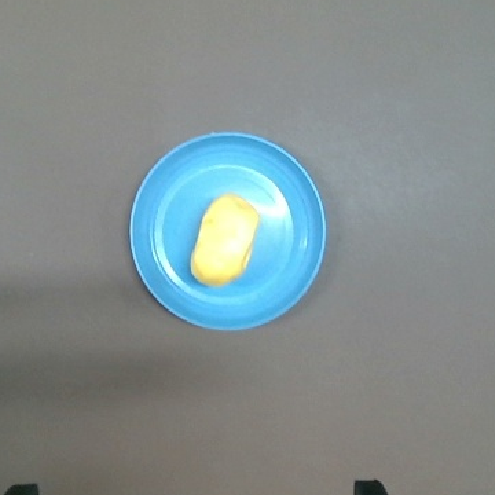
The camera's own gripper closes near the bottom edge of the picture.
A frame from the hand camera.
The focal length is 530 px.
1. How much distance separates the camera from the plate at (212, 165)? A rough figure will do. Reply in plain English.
Looks like 54 cm.
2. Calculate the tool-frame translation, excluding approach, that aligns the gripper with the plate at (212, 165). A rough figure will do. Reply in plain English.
You'd move 1 cm left and 15 cm up.
